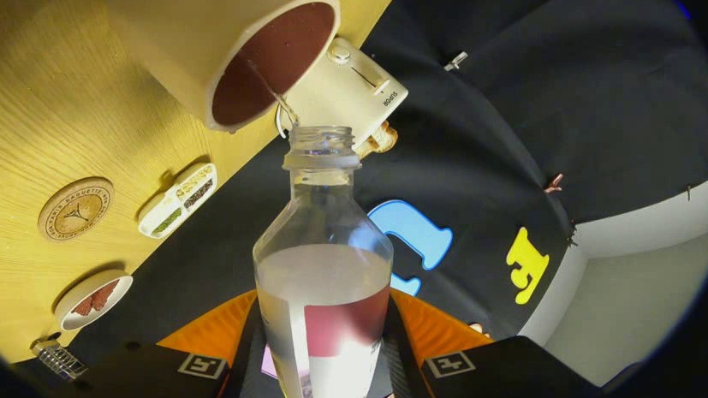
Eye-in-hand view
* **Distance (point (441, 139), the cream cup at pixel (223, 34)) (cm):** 94
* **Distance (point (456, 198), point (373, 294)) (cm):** 86
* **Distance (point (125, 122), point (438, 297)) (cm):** 90
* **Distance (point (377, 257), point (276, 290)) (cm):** 4
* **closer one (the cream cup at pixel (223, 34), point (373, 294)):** cream cup at pixel (223, 34)
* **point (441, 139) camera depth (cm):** 92
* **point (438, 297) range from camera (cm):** 81
